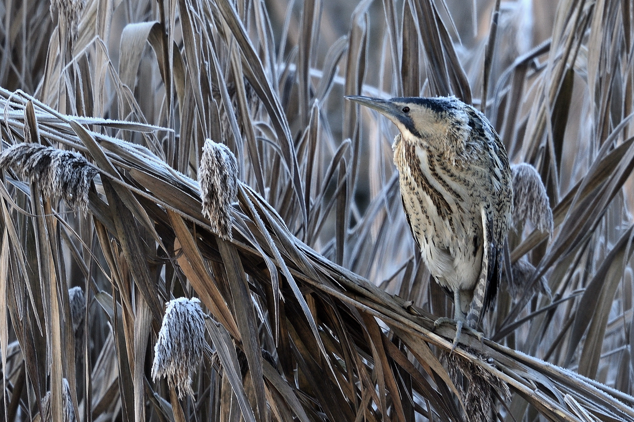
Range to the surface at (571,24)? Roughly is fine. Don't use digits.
one hundred seventy-four centimetres
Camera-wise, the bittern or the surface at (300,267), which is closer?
the surface at (300,267)
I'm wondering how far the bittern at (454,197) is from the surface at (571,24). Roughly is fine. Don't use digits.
thirty-nine centimetres
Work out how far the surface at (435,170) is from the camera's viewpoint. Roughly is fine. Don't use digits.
one hundred fifty-eight centimetres
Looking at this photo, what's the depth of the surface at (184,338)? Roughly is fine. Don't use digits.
one hundred sixteen centimetres
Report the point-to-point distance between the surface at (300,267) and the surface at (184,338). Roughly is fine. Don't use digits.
twenty centimetres
